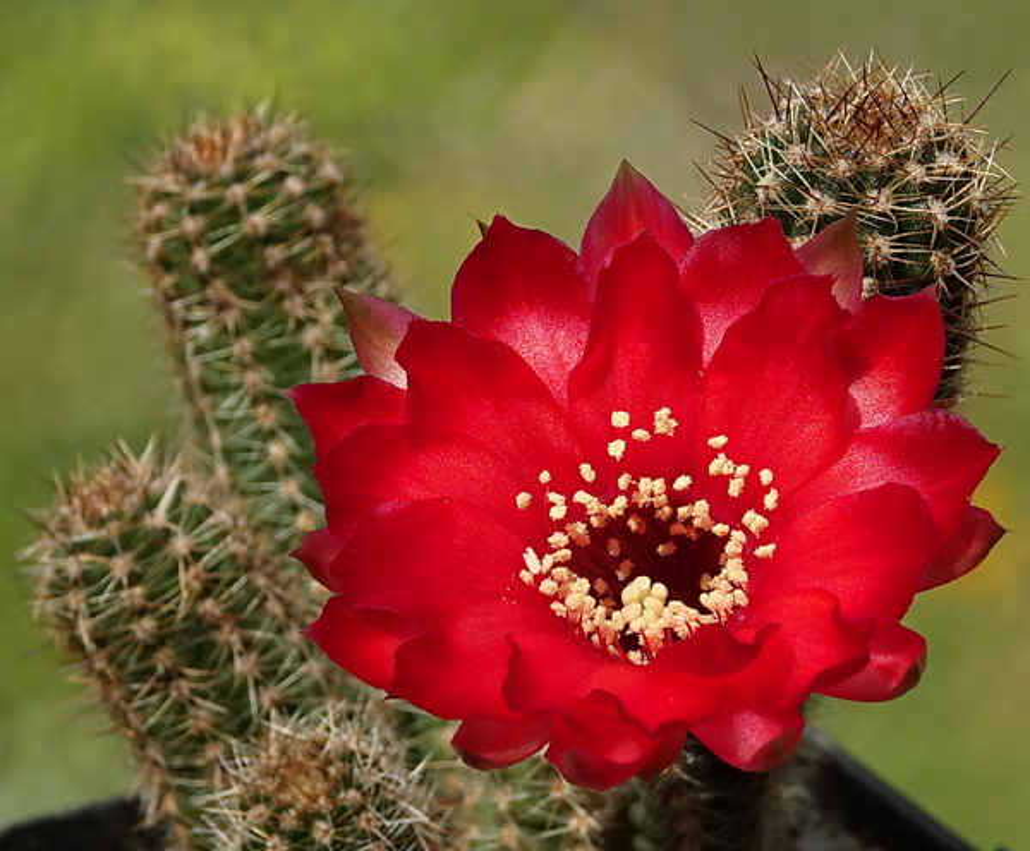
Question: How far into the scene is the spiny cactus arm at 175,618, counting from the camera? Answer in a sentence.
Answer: That's 6.8 inches.

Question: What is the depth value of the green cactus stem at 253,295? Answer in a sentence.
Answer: That's 7.4 inches.

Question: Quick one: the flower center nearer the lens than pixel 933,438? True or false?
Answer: False

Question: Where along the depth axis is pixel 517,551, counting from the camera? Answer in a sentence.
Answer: I'd say 5.2 inches.

